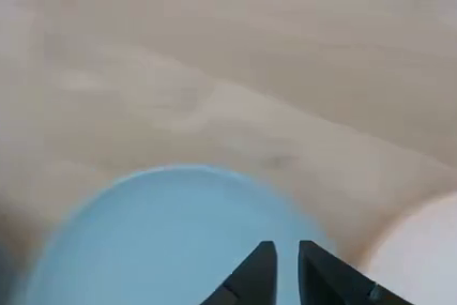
Alignment to the pale blue plate near (143, 253), two components please: lateral and vertical.
=> Depth aside, aligning with the pale blue plate near (143, 253) needs a move of 79 millimetres left and 58 millimetres down.
Depth of the pale blue plate near (143, 253) from the viewer?
=> The z-distance from the camera to the pale blue plate near (143, 253) is 222 millimetres.
